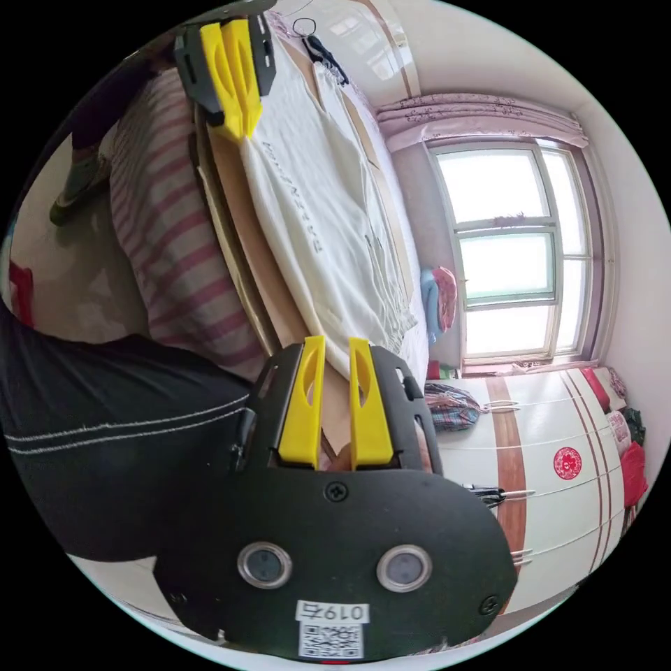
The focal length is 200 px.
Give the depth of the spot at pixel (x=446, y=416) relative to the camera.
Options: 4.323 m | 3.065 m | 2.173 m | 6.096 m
2.173 m
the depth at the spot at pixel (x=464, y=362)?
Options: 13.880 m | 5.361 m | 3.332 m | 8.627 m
3.332 m
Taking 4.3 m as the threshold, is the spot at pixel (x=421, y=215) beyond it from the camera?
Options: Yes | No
No
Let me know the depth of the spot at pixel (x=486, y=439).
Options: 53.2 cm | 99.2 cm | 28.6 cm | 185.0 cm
185.0 cm
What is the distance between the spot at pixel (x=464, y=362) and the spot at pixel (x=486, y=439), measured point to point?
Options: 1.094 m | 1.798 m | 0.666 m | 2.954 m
1.798 m
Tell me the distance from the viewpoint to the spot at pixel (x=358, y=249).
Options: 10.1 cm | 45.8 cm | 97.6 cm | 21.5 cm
45.8 cm
